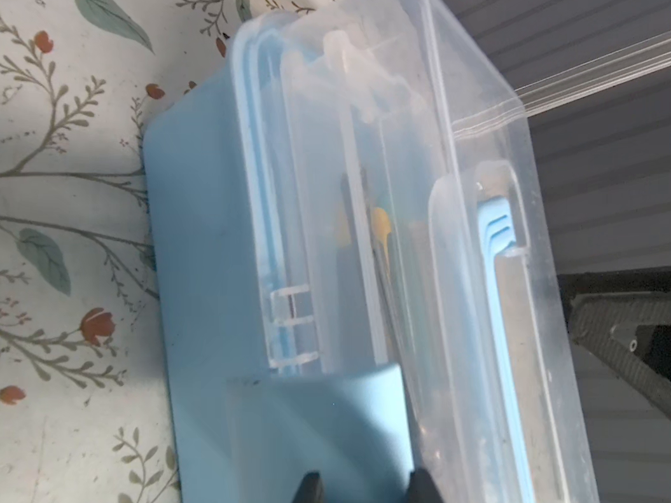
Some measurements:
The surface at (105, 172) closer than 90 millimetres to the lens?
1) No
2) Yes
1)
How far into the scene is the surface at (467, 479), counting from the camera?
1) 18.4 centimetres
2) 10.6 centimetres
2)
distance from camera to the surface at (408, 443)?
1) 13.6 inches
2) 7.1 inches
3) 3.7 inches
3)
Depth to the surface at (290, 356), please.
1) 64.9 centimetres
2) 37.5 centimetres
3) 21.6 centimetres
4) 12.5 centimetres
4)
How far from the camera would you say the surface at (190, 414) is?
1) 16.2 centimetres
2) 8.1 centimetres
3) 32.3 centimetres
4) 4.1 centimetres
1)
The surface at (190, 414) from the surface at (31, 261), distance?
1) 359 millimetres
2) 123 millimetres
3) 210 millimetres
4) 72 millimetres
4)
